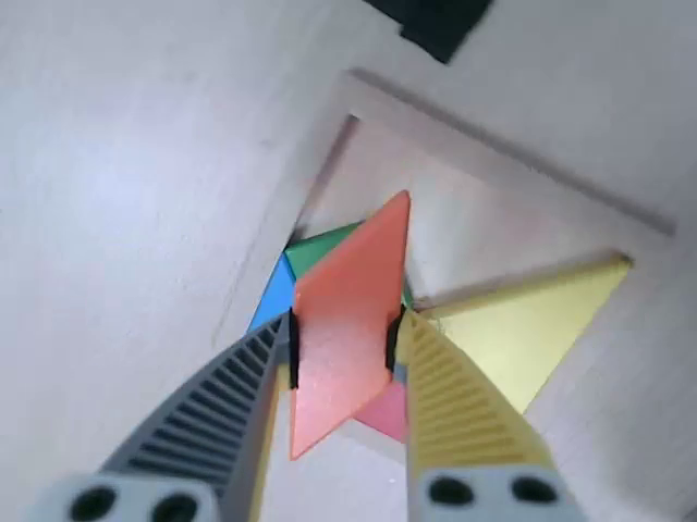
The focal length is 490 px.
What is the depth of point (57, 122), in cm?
18.2
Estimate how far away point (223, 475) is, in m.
0.078
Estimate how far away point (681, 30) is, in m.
0.142
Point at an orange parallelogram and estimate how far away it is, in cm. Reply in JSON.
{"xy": [355, 288], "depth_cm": 12.3}
